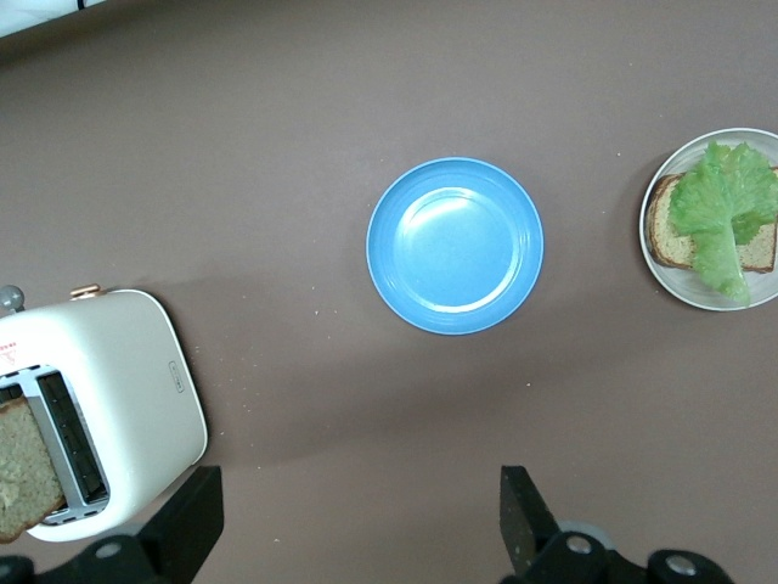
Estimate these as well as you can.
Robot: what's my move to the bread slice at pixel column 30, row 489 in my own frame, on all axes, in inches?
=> 12.3 in left, 5.1 in down, 9.4 in forward
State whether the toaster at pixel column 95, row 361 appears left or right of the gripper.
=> Left
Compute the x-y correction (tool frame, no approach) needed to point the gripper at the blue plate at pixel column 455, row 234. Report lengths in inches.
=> 3.2 in right, 4.0 in up
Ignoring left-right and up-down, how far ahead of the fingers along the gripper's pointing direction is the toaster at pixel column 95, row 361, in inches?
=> 10.5 in
